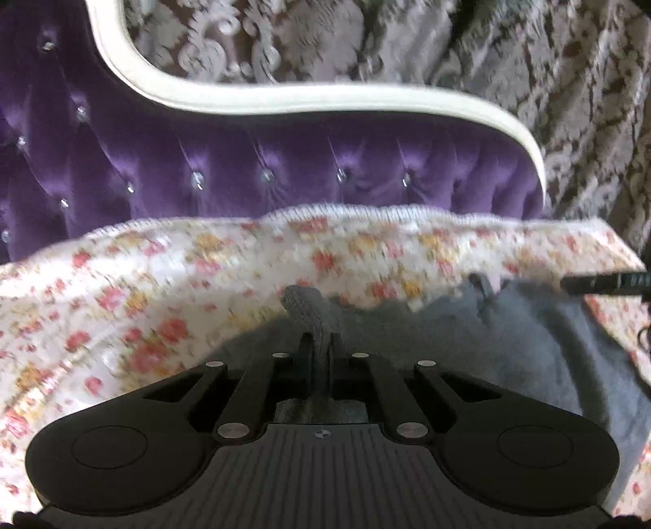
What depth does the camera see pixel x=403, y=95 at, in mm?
361 millimeters or so.

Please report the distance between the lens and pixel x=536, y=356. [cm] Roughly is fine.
About 18 centimeters from the camera.

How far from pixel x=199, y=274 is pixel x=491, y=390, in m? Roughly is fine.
It's about 0.24 meters.

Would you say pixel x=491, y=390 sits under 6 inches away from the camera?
yes

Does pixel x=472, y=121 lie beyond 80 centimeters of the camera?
no

